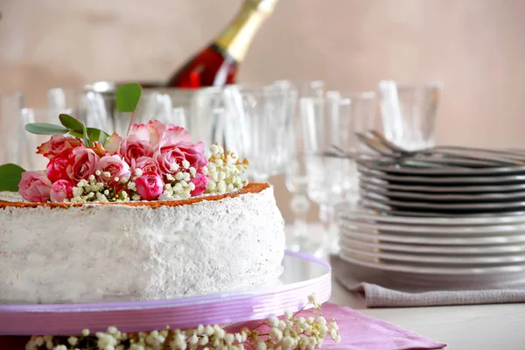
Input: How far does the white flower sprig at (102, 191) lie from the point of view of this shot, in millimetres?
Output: I'd estimate 991 millimetres.
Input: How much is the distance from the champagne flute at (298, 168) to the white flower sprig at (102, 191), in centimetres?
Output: Estimated: 54.9 centimetres.
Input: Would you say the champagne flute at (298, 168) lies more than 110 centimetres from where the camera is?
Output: Yep.
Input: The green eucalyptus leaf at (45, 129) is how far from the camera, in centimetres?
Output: Its depth is about 102.1 centimetres.
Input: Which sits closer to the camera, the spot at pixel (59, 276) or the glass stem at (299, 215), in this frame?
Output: The spot at pixel (59, 276) is closer.
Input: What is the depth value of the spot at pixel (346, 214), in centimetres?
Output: Estimated at 127.4 centimetres.
